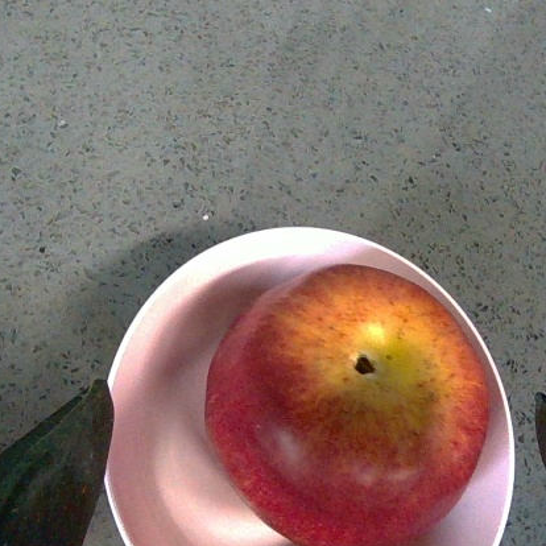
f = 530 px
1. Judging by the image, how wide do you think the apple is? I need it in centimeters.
Just about 7.1 cm.
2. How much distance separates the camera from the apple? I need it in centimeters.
It's roughly 11.9 cm from the lens.
